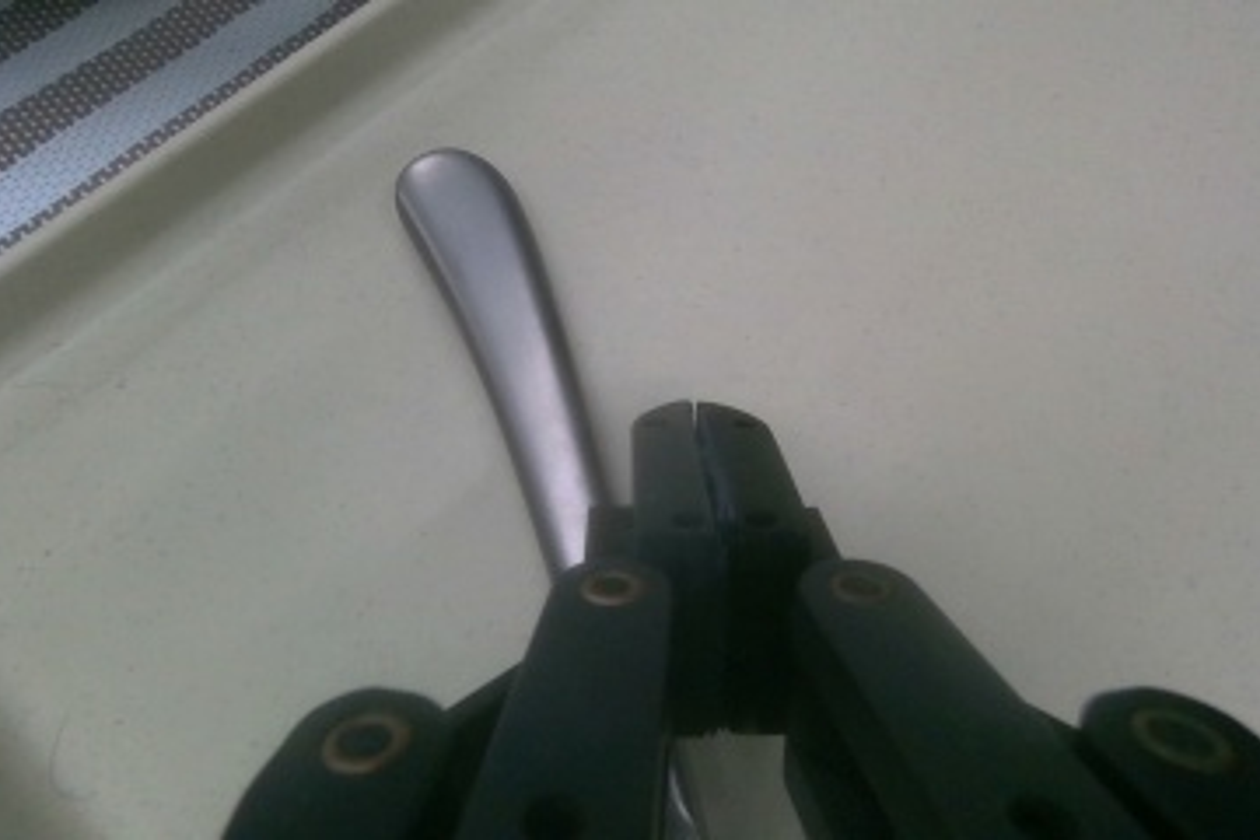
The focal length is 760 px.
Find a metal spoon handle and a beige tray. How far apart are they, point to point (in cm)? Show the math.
Metal spoon handle: at (456, 201), depth ~ 12.8 cm
Beige tray: at (946, 229), depth ~ 13.1 cm
Gap across the image ~ 8.4 cm
Depth gap = 13.1 - 12.8 = 0.3 cm
Total distance = sqrt(gap across the image**2 + depth gap**2) = sqrt(8.4**2 + 0.3**2) = 8.4 cm
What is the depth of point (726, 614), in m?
0.08
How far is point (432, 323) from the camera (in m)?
0.12
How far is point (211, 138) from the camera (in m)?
0.12
